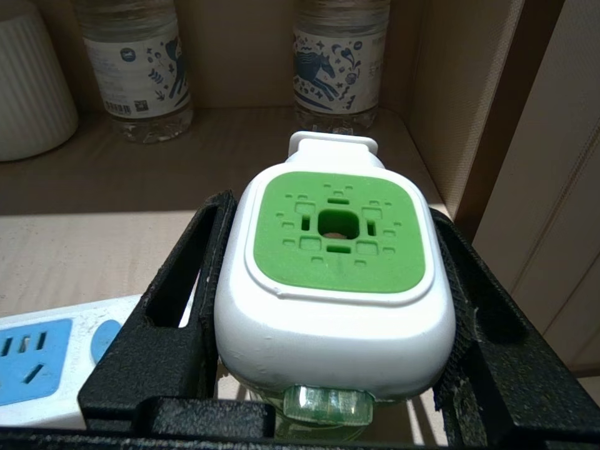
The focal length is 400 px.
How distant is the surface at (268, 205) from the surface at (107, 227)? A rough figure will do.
19 centimeters
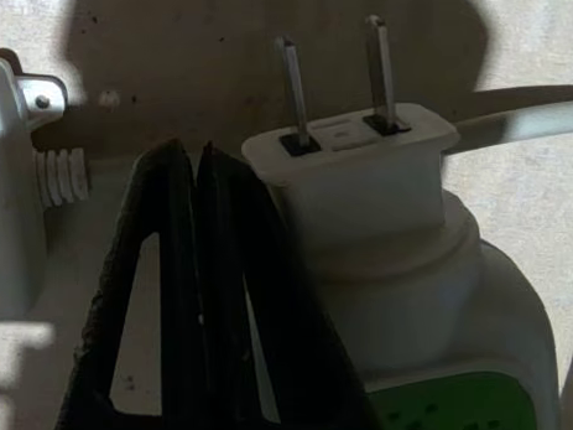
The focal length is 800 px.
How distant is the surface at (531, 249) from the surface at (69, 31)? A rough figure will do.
13 centimeters
